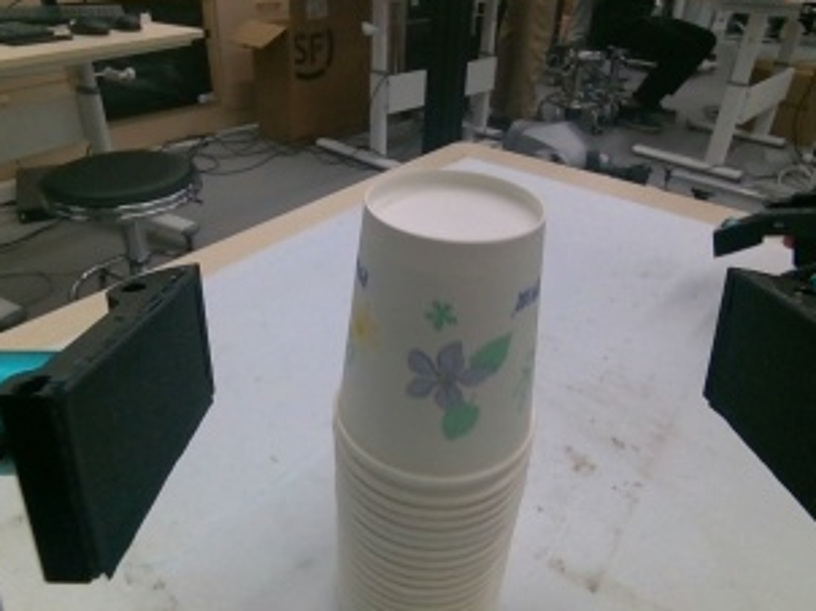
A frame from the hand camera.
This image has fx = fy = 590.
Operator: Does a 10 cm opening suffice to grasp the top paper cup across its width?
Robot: yes
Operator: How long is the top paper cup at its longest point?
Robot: 9.7 cm
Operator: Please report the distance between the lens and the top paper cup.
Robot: 16.9 cm
